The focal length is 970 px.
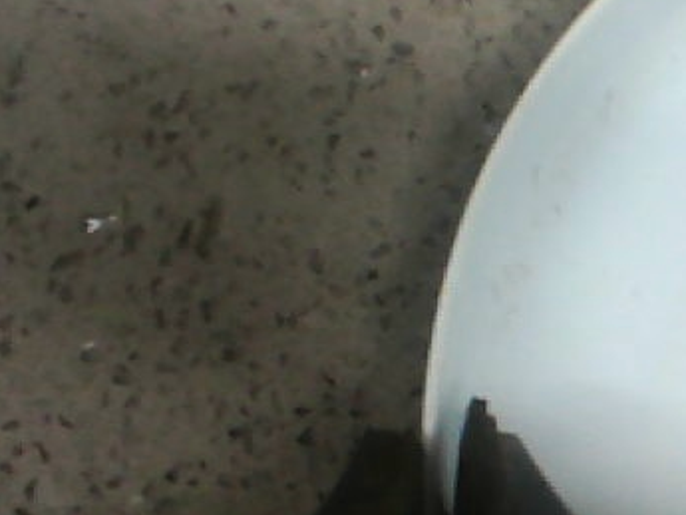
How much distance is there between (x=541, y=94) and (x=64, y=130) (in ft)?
0.222

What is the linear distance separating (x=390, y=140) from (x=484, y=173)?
0.015m

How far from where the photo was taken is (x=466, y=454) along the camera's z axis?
11.8 cm

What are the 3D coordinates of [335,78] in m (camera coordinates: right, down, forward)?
(-0.001, -0.026, 0.145)

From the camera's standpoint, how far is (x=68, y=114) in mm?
140

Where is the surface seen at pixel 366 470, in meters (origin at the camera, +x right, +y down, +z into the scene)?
(0.003, 0.024, 0.109)

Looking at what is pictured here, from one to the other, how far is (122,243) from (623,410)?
7.5cm

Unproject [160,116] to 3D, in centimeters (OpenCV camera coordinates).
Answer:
(-2.5, -2.0, 14.1)

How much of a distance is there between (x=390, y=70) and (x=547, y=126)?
25 millimetres

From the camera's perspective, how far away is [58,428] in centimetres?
13.0

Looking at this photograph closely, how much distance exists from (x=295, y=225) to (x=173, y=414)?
3.1 centimetres

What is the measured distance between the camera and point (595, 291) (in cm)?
14.3

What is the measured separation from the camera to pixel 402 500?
10.0cm

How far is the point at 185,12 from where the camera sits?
14.5 cm

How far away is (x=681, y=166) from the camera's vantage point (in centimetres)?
14.8

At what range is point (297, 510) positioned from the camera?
131mm

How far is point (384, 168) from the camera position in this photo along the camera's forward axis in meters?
0.142
